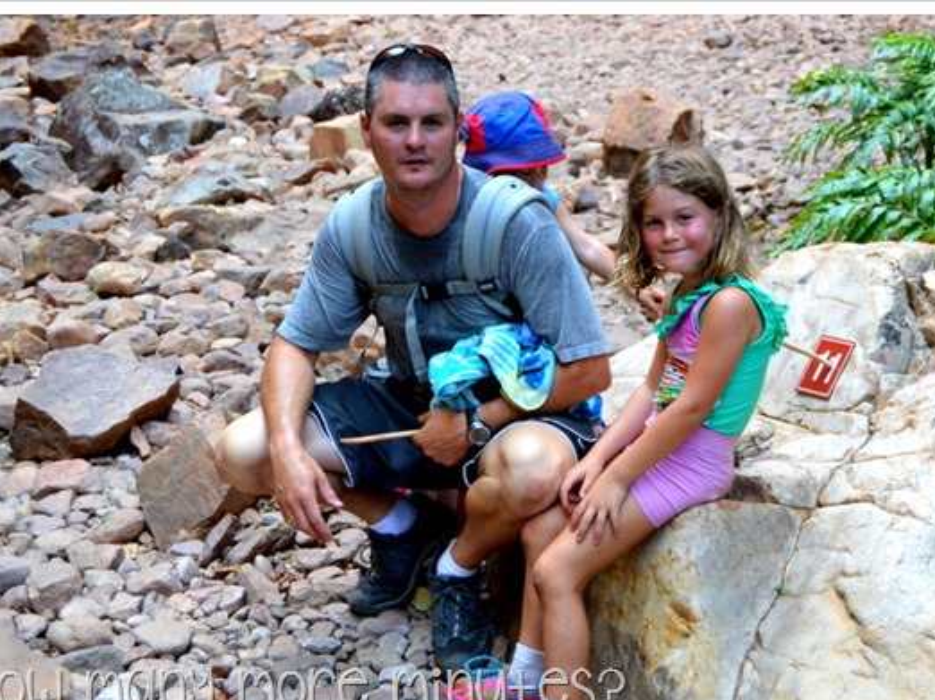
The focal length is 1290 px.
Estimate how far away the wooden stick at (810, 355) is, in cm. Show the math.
Endpoints: (782, 341), (833, 366)
Physical size ≈ 15.8 cm
Apparent size = √((833 − 782)² + (366 − 341)²) = 57 px
Depth = focal length × physical size ÷ apparent size = 1290 × 15.8 ÷ 57 = 357.6 cm
